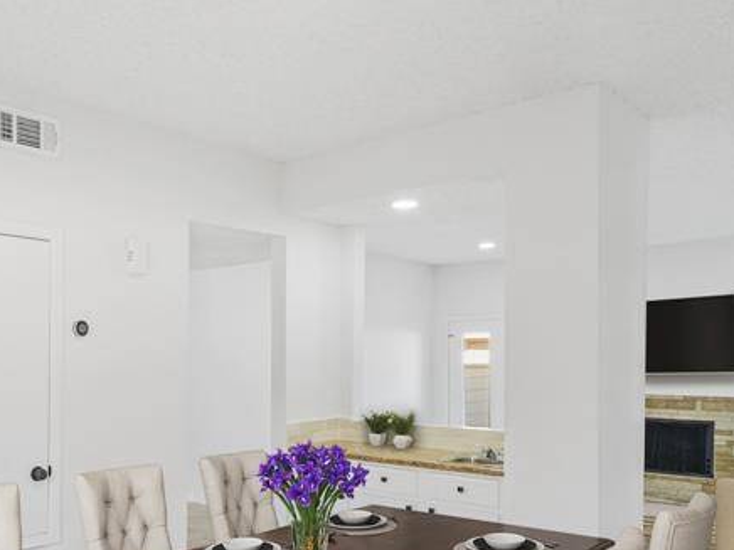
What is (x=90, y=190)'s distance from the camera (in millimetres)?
3637

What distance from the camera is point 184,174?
4237mm

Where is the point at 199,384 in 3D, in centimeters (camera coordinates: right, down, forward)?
(-173, 112, 744)

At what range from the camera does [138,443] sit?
3738 mm

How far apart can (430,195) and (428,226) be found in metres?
1.75

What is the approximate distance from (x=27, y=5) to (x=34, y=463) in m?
1.97

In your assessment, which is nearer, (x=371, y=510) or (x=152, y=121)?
(x=371, y=510)

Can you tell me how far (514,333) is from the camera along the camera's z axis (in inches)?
155

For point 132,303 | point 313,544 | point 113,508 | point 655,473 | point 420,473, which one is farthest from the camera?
point 655,473

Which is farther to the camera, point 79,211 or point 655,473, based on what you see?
point 655,473

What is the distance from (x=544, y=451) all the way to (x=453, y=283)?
6108mm

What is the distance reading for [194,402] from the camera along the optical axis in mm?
7430

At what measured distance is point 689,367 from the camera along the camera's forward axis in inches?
333

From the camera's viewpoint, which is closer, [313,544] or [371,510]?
[313,544]

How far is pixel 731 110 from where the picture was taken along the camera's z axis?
4.40 meters

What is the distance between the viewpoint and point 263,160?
489 centimetres

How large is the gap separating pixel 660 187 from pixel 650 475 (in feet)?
10.6

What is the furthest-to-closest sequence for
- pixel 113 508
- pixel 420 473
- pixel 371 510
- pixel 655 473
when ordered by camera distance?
pixel 655 473, pixel 420 473, pixel 371 510, pixel 113 508

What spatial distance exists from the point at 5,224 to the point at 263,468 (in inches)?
74.3

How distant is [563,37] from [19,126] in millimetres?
2348

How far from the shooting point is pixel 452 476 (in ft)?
15.8

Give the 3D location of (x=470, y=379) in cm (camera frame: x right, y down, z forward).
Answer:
(117, 132, 970)

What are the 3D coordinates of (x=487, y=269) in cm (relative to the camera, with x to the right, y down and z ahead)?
(131, -1, 958)
